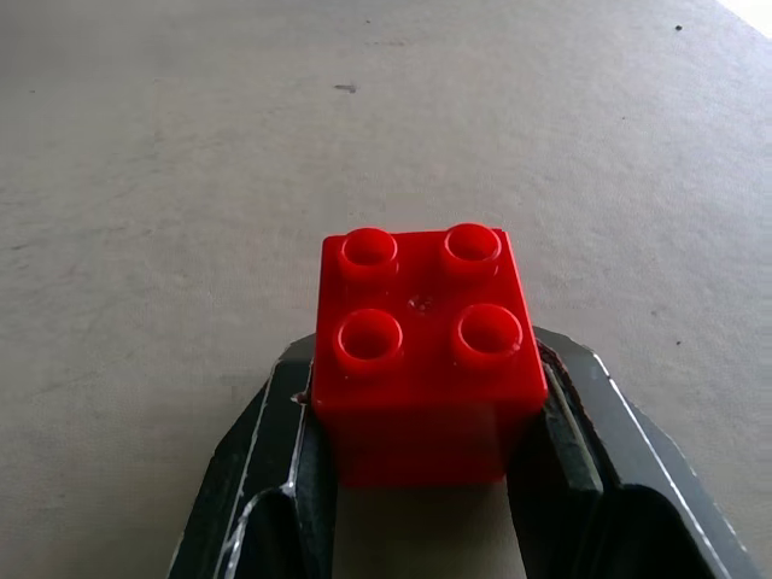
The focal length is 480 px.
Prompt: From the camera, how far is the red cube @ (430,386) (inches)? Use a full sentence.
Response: From where the picture was taken, the red cube @ (430,386) is about 2.5 inches away.

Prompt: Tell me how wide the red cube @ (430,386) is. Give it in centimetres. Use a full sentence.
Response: In reality, the red cube @ (430,386) is 3.1 centimetres wide.

